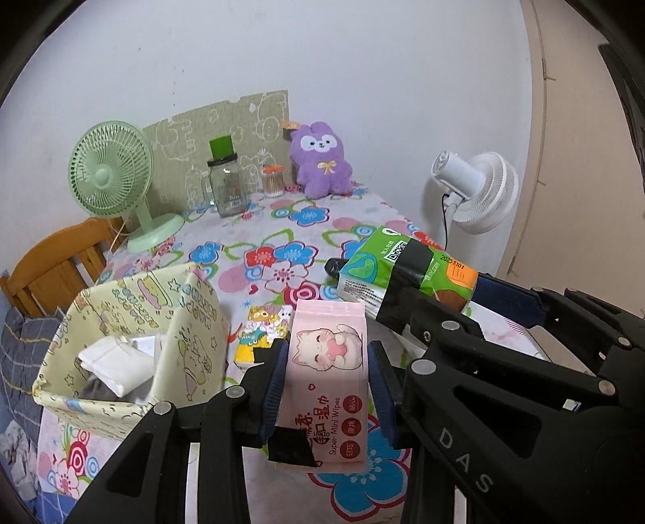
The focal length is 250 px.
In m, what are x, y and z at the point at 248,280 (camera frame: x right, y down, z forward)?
(-0.109, -0.002, 0.345)

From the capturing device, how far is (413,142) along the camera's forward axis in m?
0.672

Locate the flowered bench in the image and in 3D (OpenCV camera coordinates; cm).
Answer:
[282,225], at (-8.1, -10.8, 46.8)

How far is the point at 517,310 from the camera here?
0.102 meters

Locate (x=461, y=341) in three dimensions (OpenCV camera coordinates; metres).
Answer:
(0.043, 0.019, 0.069)

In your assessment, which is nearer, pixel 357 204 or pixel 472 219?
pixel 357 204

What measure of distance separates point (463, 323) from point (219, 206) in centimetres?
55.0

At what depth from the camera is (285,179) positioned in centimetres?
65.5

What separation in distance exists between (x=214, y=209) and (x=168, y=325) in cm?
43.5

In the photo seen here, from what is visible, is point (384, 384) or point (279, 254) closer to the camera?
point (384, 384)

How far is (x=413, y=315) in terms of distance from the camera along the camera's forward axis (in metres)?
0.107

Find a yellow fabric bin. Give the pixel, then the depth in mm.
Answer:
[194, 323], 182 mm

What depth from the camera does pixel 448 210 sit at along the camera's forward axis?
68.0 cm

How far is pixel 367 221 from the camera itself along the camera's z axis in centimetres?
45.3

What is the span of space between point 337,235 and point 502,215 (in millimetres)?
503

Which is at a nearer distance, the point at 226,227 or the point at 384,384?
the point at 384,384

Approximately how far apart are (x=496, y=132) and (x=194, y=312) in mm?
1144

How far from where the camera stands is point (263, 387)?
0.081 meters

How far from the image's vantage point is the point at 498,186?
20.71 inches
